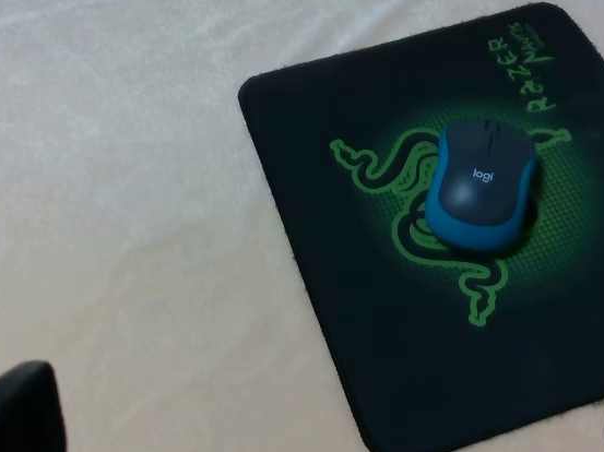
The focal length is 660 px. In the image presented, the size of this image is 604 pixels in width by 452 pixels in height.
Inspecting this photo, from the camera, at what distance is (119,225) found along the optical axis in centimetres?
40.7

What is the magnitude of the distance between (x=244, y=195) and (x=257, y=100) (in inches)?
3.05

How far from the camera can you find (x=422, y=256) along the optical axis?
0.385 metres

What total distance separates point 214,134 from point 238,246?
3.46 inches

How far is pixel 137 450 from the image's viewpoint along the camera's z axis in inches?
13.10

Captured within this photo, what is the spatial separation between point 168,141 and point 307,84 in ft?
0.337

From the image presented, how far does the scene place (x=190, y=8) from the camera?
50.6 centimetres

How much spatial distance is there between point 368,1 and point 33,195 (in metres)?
0.278

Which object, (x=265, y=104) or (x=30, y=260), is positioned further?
(x=265, y=104)

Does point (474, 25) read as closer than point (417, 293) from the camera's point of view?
No

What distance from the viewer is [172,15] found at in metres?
0.502

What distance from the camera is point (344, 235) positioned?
39.5 centimetres

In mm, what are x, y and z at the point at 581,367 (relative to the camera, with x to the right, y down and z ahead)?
(46, 23, 110)

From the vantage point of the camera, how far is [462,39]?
0.477 metres

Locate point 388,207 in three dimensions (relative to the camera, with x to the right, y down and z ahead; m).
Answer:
(0.053, -0.011, 0.403)

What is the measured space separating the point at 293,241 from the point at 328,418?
0.351 feet

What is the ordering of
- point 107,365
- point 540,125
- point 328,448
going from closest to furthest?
point 328,448 → point 107,365 → point 540,125

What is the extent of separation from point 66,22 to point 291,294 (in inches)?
11.14

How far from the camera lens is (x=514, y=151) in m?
0.385

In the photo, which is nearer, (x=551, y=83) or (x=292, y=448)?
(x=292, y=448)

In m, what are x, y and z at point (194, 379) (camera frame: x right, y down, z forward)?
(-0.057, 0.082, 0.354)

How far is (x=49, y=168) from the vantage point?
431mm

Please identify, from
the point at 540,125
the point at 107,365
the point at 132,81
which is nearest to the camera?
the point at 107,365
